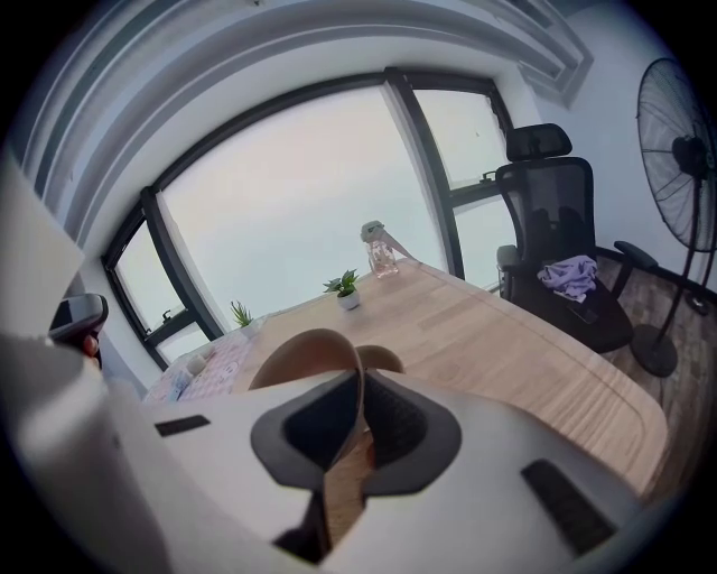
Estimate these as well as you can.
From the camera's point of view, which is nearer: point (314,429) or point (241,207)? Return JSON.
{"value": "point (314,429)"}
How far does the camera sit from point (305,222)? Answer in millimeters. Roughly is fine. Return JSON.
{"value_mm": 868}
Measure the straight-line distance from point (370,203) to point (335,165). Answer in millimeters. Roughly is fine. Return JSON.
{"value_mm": 287}
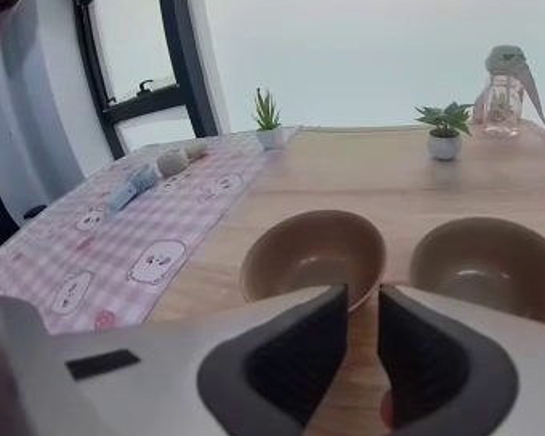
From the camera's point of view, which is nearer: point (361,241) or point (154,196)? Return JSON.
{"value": "point (361,241)"}
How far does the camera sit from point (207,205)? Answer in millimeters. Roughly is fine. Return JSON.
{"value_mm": 430}
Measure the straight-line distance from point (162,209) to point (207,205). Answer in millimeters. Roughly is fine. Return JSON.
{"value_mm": 102}
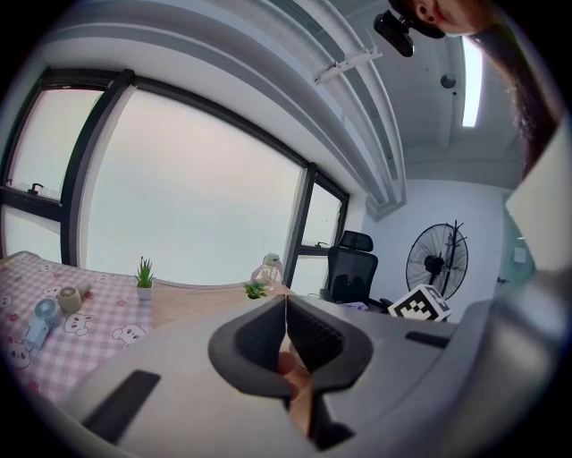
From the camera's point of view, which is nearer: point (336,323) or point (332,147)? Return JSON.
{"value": "point (336,323)"}
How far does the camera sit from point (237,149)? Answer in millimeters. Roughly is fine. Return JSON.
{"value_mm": 880}
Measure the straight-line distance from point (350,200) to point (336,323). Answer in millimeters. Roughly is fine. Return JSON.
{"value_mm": 2104}
